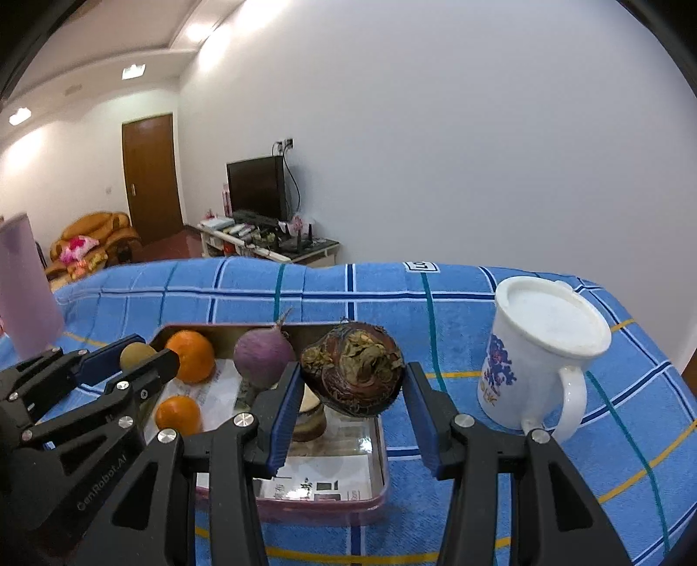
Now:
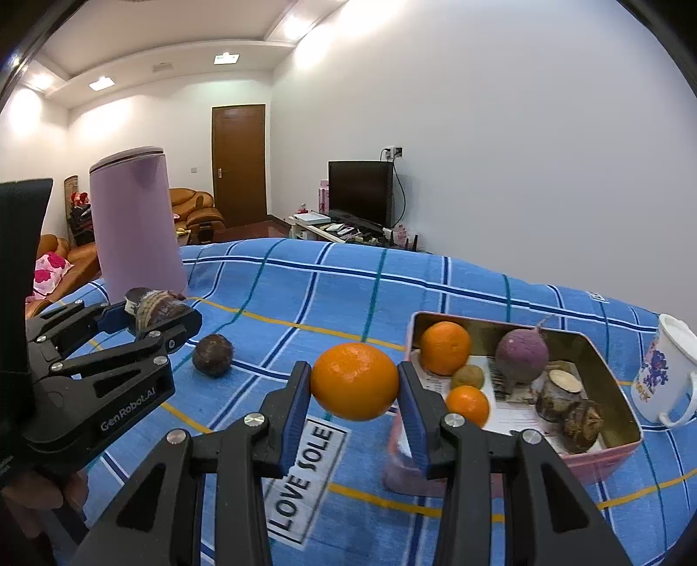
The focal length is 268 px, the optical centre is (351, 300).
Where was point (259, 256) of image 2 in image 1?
[99, 289]
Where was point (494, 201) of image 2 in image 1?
[383, 177]
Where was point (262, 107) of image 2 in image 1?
[170, 116]
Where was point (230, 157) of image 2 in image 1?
[142, 172]
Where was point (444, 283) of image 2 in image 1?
[215, 287]
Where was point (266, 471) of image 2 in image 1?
on the gripper
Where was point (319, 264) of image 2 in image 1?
[131, 288]
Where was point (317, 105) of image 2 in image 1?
[217, 107]
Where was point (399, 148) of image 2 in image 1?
[289, 140]
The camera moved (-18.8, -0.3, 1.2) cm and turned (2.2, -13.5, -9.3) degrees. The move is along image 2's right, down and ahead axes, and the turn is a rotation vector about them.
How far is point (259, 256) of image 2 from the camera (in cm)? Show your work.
Match in image 1: (99, 289)
Lens distortion: too large to triangulate
Depth: about 35.5 cm
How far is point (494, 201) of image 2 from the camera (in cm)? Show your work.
Match in image 1: (383, 177)
Lens distortion: too large to triangulate
Depth: about 114.2 cm
